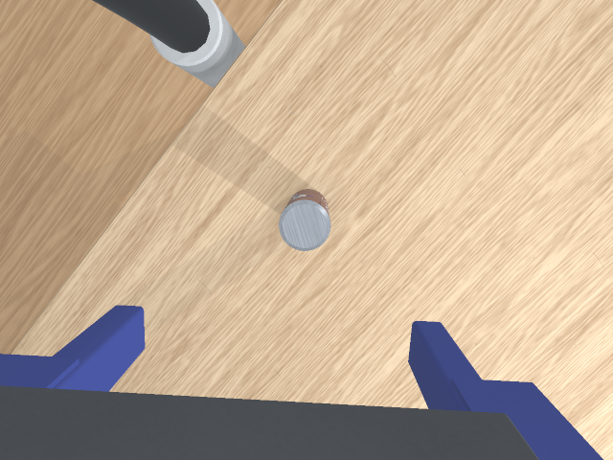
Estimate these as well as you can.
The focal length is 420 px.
Query: how much further forward from the gripper tips to the can
A rough figure will do.
Result: The can is 27 centimeters ahead.
Query: to point at the surface at (x=167, y=10) how must the gripper move in left right and up down
A rough figure will do.
Result: Move 12 centimeters to the left and 18 centimeters up to align with the surface at (x=167, y=10).
Query: In the left-right direction, how far is the surface at (x=330, y=190) from the fingers? A rough figure will do.
Result: Just about 4 centimeters to the right.
Query: Relative to my gripper, is the surface at (x=324, y=146) on the left or the right?
Result: Pretty sure it's right.
Query: In gripper-forward terms, how far away is the surface at (x=330, y=190) from the tips? A rough figure will do.
Result: Close to 41 centimeters.
Query: Along the gripper's pointing direction, how far is the fingertip plane from the surface at (x=324, y=146)? A rough figure will do.
Result: I'd say 41 centimeters.
